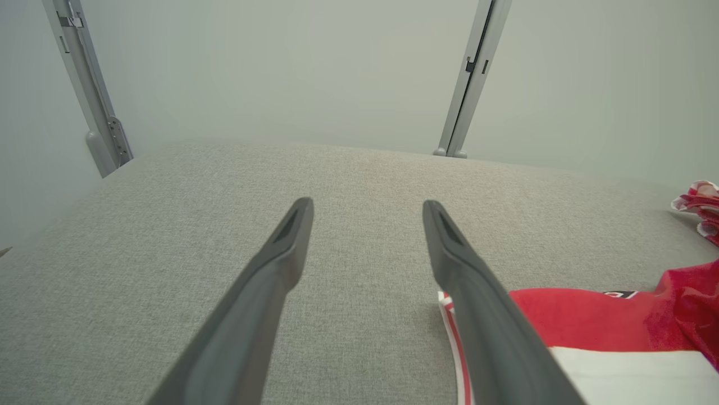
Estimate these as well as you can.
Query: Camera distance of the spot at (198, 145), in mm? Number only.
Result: 435
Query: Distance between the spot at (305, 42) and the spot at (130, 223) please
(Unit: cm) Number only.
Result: 59.0
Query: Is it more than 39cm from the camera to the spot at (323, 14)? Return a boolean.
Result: true
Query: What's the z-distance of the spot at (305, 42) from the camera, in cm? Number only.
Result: 68.1
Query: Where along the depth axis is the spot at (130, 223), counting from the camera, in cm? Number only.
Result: 27.0
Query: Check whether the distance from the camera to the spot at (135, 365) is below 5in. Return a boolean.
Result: false
